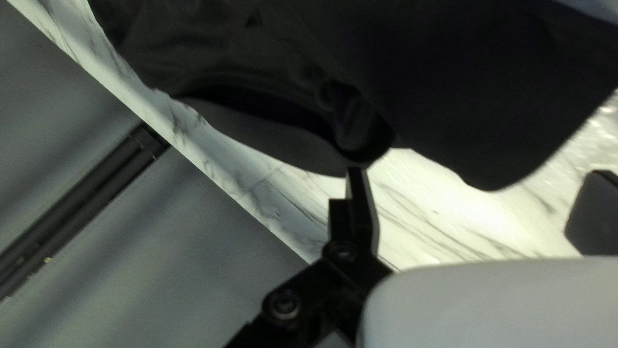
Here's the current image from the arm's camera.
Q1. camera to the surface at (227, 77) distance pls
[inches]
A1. 10.1 in

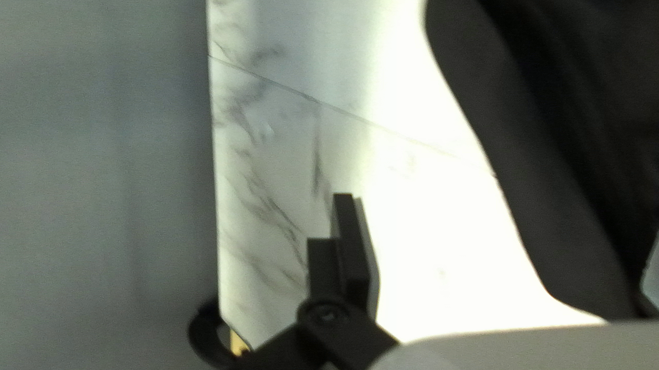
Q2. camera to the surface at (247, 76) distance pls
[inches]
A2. 17.5 in

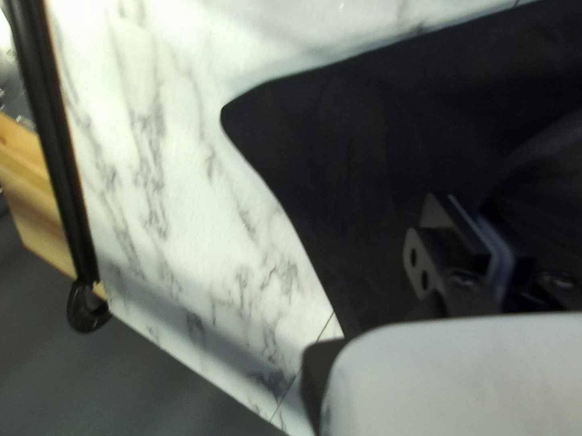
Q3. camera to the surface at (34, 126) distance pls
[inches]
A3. 15.2 in

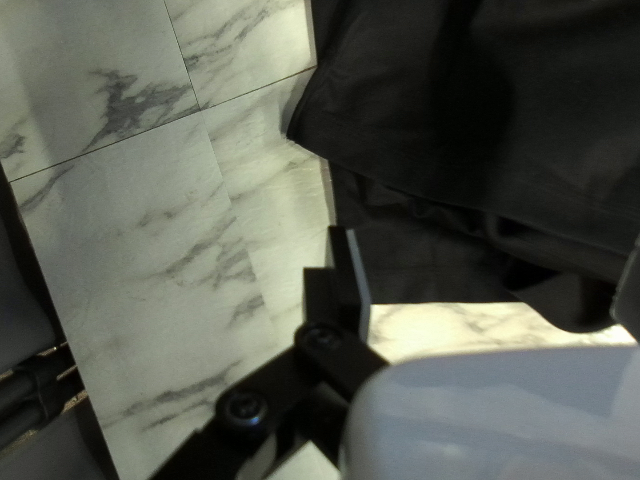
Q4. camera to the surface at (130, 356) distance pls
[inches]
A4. 13.5 in

